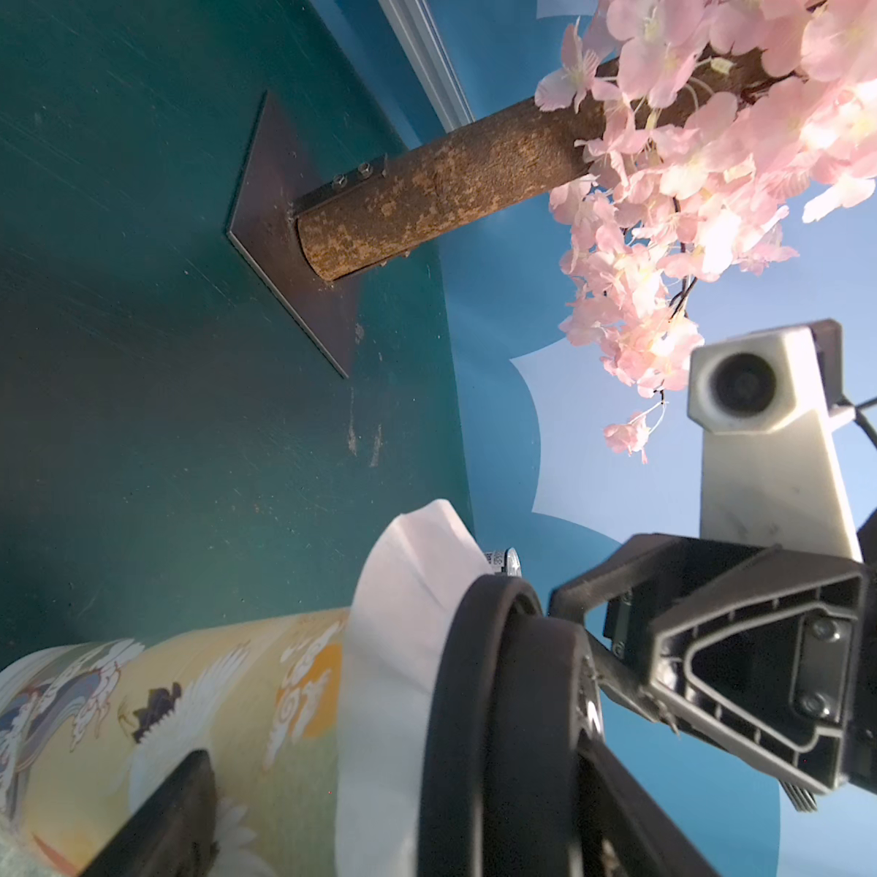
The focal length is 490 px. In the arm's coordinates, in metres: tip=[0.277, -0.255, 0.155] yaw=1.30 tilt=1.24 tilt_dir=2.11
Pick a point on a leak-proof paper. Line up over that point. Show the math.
Leak-proof paper: pixel (384, 682)
Going straight down, the gripper lands at: (82, 700)
Offset right in the picture ≈ -0.017 m (as if seen from straight overhead; perspective puts the point's pixel right of the landing spot)
Offset up in the picture ≈ 0.011 m
Picture right, in the arm's axes = (cos(yaw), sin(yaw)) = (cos(1.30), sin(1.30)) = (0.267, 0.964)
Picture up, in the arm's axes = (-sin(yaw), cos(yaw)) = (-0.964, 0.267)
Move = offset right * picture right + offset up * picture up = -0.017 * (0.267, 0.964) + 0.011 * (-0.964, 0.267) = (-0.015, -0.013) m
Goal = tip + move = (0.277, -0.255) + (-0.015, -0.013) = (0.262, -0.268) m
Length of the move = sqrt((-0.015)^2 + (-0.013)^2) = 0.01985 m
Lined up before moving (within 0.02 m)? 0.01985 < 0.02, so yes
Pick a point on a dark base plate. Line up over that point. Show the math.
Dark base plate: pixel (285, 251)
Going straight down, the gripper lands at: (82, 700)
Offset right in the picture ≈ 0.123 m
Offset up in the picture ≈ 0.242 m
Picture right, in the arm's axes = (cos(yaw), sin(yaw)) = (cos(1.30), sin(1.30)) = (0.267, 0.964)
Picture up, in the arm's axes = (-sin(yaw), cos(yaw)) = (-0.964, 0.267)
Move = offset right * picture right + offset up * picture up = 0.123 * (0.267, 0.964) + 0.242 * (-0.964, 0.267) = (-0.200, 0.183) m
Goal = tip + move = (0.277, -0.255) + (-0.200, 0.183) = (0.077, -0.072) m
Length of the move = sqrt((-0.200)^2 + 0.183^2) = 0.271 m
Lined up before moving (within 0.02 m)? 0.271 >= 0.02, so no
